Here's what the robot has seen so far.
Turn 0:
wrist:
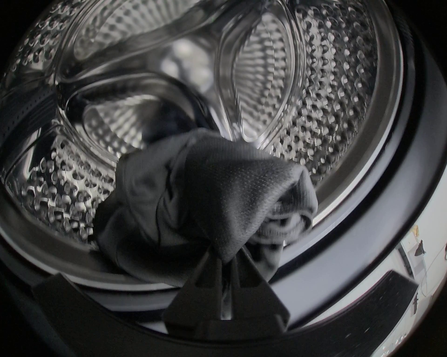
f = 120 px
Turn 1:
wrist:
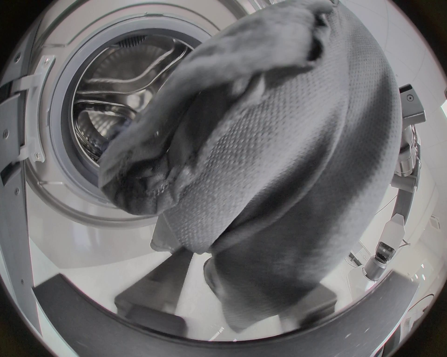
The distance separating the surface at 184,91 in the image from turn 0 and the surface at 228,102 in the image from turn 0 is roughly eight centimetres.
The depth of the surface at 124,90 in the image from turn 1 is twenty-five centimetres.
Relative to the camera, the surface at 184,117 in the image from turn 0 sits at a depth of twenty-one centimetres.
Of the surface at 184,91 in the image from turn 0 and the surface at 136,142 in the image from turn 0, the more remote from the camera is the surface at 136,142 in the image from turn 0.
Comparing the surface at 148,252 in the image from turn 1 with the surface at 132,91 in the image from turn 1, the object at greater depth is the surface at 148,252 in the image from turn 1.
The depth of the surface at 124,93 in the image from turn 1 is twenty-five centimetres.
